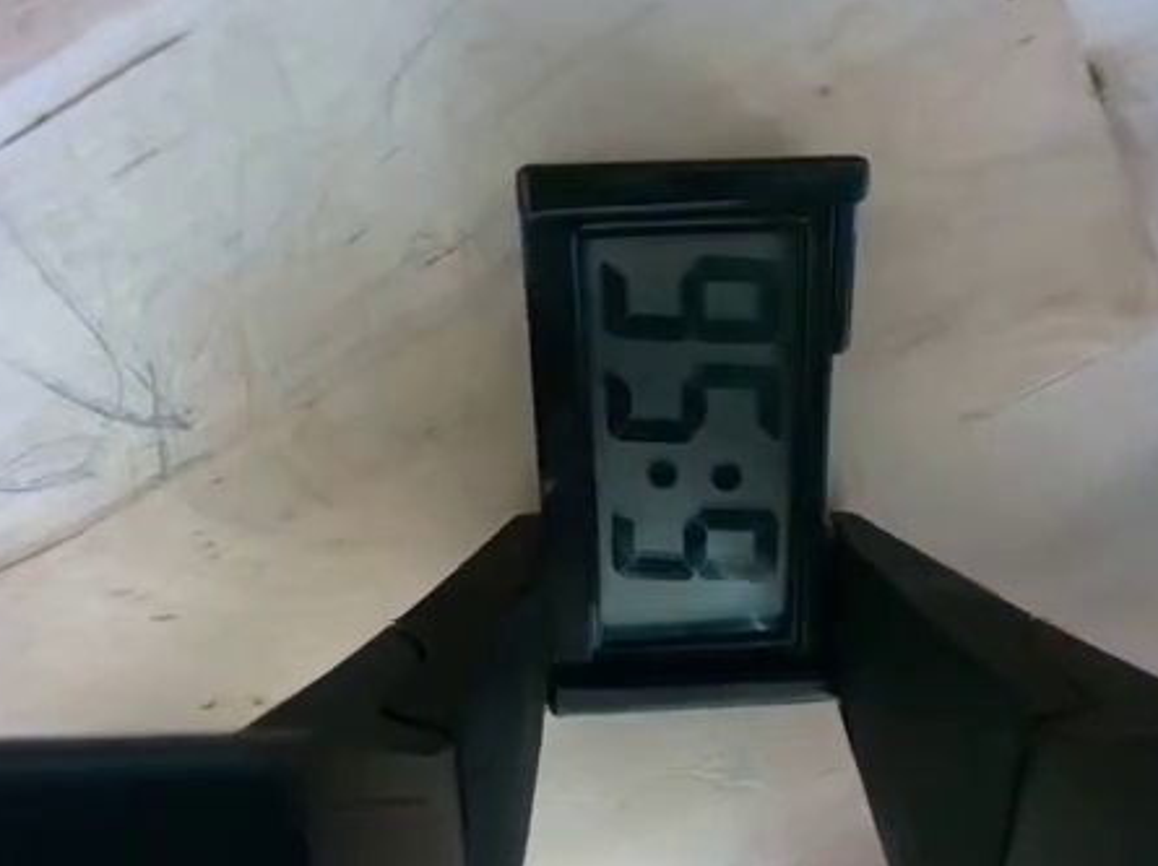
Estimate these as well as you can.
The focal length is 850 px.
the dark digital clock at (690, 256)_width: 32 millimeters
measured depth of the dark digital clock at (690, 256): 89 millimeters
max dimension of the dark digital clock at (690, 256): 62 millimeters
